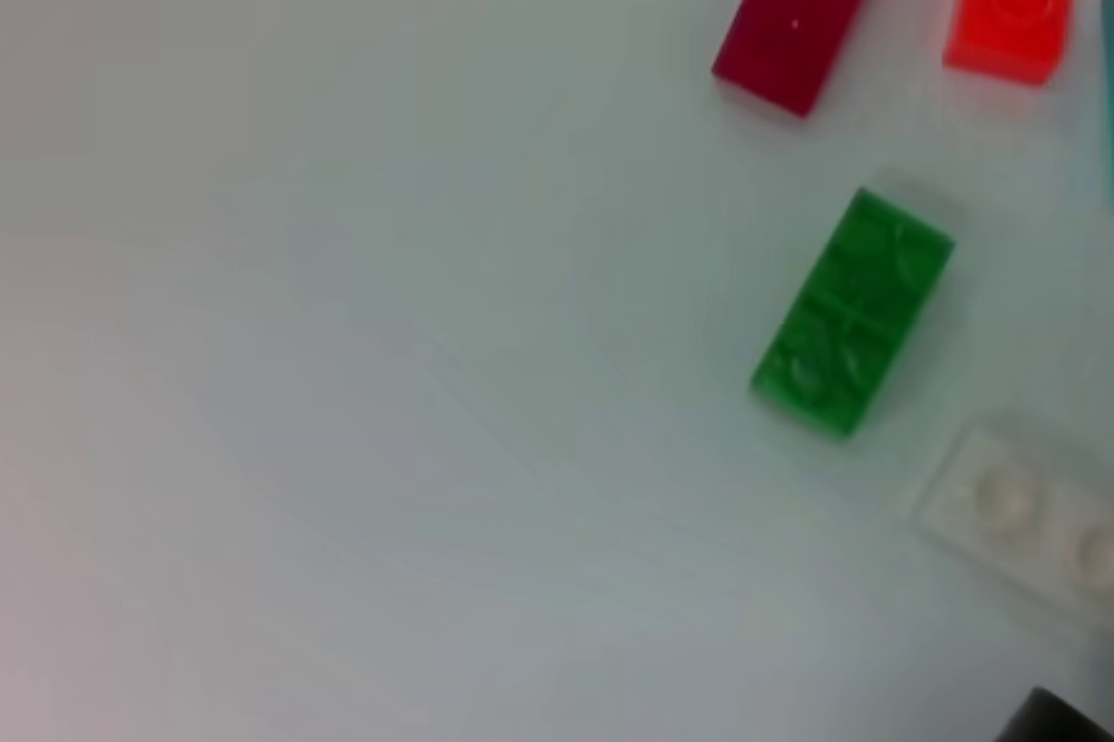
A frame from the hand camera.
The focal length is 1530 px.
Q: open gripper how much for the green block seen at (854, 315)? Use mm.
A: Width-wise, the green block seen at (854, 315) comes in at 16 millimetres.
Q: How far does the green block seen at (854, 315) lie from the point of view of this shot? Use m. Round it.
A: The green block seen at (854, 315) appears at a camera distance of 0.21 metres.
